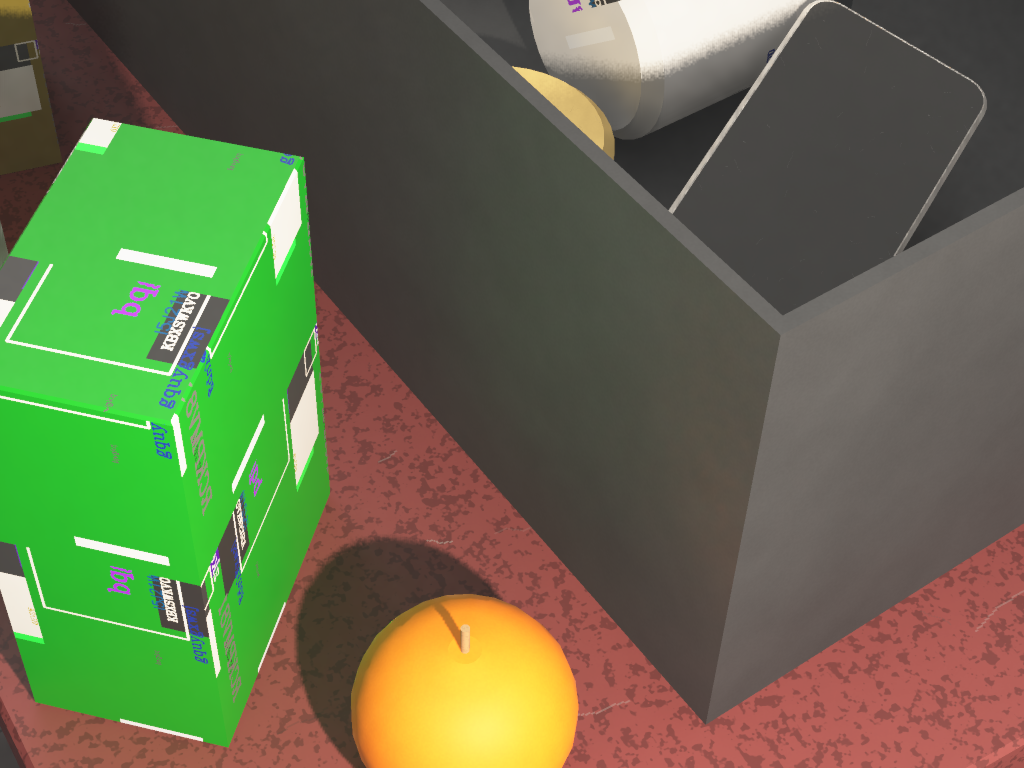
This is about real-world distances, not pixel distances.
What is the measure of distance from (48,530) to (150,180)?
9.5 centimetres

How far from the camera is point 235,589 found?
20.49 inches

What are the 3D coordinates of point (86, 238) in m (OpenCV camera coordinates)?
(-0.109, -0.037, 0.478)

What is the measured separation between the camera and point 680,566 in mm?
525

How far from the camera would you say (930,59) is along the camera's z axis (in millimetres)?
689

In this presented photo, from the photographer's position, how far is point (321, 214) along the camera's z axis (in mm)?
642

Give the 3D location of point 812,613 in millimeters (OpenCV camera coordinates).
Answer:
(89, 68, 551)

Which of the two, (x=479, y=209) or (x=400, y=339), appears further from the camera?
(x=400, y=339)

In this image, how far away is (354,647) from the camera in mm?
572

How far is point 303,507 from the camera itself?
579 mm

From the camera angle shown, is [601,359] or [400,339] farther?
[400,339]

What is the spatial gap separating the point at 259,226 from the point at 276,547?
11.6 centimetres

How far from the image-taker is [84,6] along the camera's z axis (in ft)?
2.51

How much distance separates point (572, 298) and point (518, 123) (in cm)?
5.1

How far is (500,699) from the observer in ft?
1.63

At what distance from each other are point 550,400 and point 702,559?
0.232 feet

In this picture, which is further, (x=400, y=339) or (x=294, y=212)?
(x=400, y=339)
